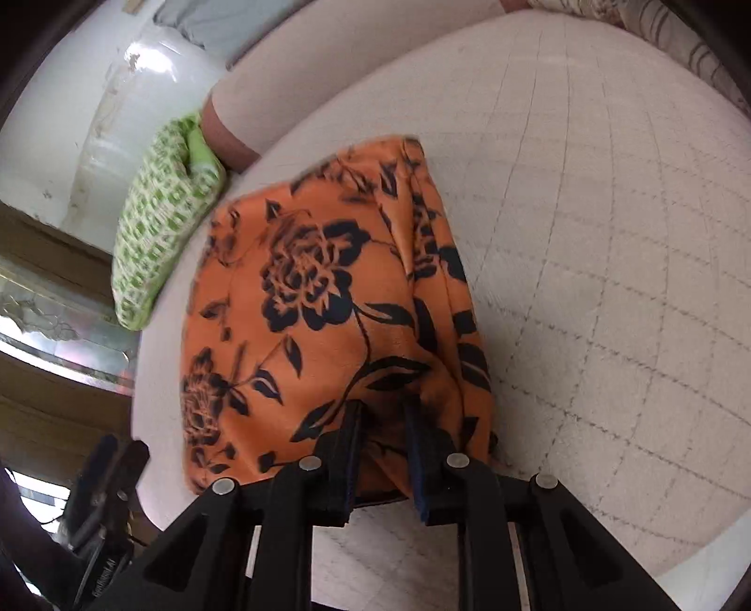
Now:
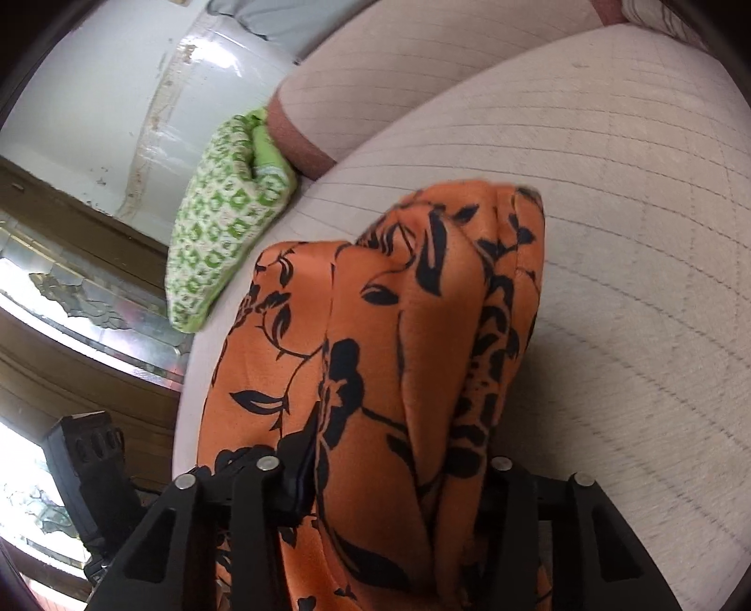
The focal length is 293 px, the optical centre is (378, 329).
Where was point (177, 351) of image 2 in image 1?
[126, 356]
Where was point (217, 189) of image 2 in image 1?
[158, 188]
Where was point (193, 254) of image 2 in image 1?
[137, 250]
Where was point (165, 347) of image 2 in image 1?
[115, 353]
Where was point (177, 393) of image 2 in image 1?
[129, 397]
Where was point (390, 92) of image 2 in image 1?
[307, 89]
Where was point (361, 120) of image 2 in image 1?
[282, 115]
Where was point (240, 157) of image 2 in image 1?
[177, 157]
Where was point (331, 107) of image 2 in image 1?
[257, 107]
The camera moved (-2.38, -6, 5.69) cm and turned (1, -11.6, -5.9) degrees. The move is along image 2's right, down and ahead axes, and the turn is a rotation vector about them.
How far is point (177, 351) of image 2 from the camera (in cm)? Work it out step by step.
Match in image 1: (126, 356)
Lens distortion: too large to triangulate
Depth by eye ≈ 100.1 cm
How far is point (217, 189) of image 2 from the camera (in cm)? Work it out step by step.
Match in image 1: (158, 188)
Lens distortion: too large to triangulate
Depth by eye ≈ 45.7 cm
